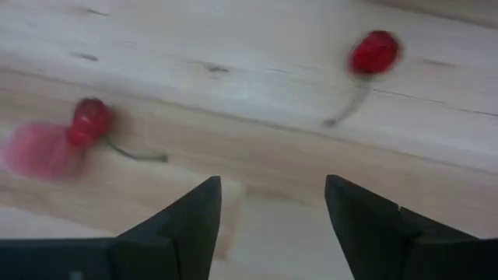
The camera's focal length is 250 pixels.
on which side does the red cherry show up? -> right
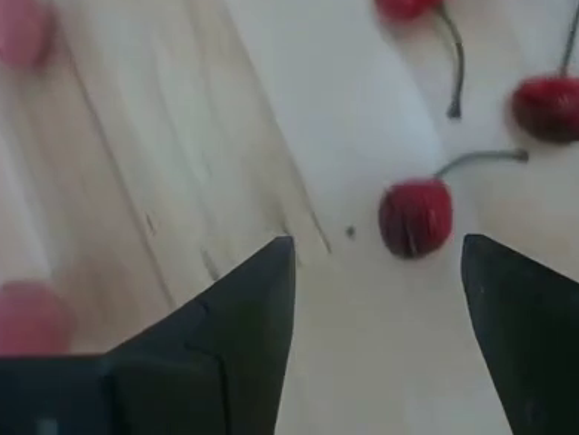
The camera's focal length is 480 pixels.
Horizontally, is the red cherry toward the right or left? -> right
